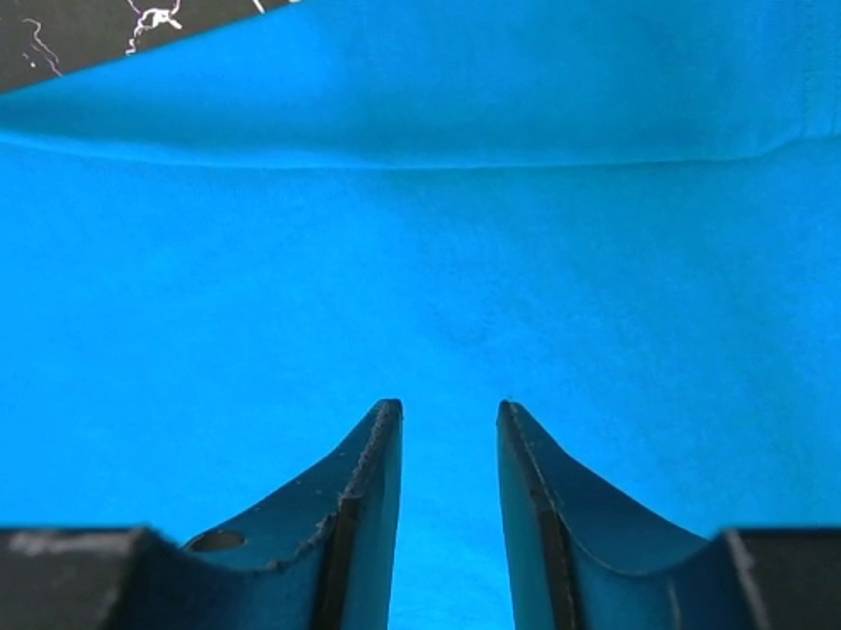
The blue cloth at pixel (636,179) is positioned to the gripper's right.
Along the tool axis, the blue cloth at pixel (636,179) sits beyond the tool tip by 7.7 cm.
